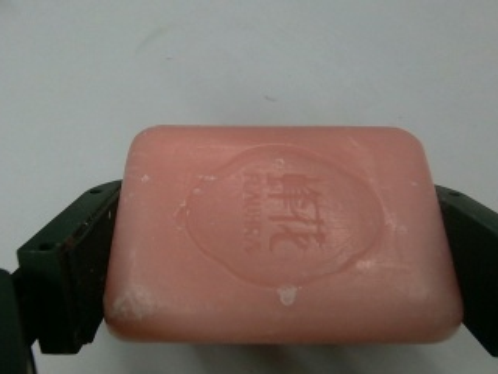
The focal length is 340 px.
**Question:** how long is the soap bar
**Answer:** 7.4 centimeters

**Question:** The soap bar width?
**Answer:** 4.9 centimeters

